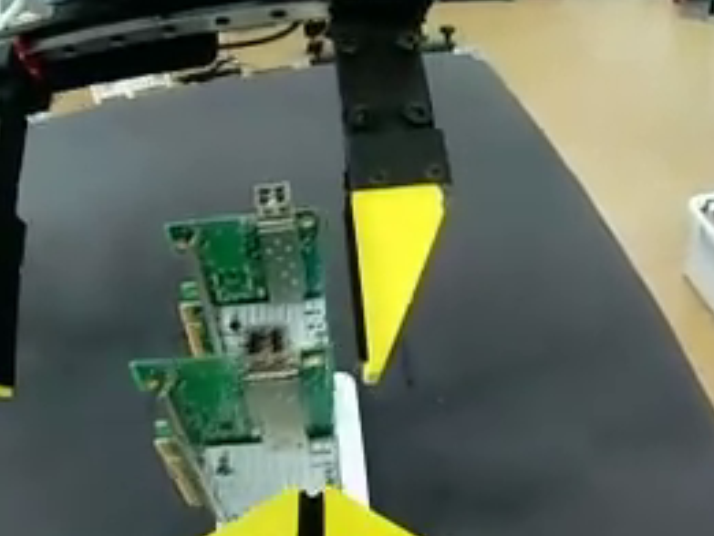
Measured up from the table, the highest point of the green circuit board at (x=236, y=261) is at 145 mm.
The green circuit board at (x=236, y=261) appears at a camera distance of 242 mm.
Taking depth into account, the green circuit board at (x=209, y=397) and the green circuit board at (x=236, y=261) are 71 mm apart.
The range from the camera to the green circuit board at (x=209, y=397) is 191 mm.
